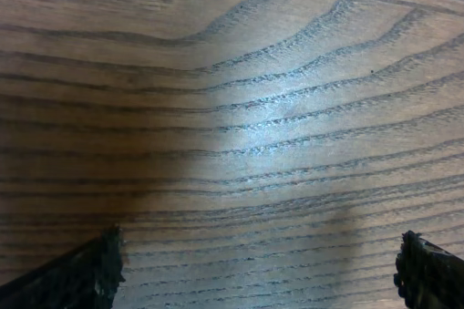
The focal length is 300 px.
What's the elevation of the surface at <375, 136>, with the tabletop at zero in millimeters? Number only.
0
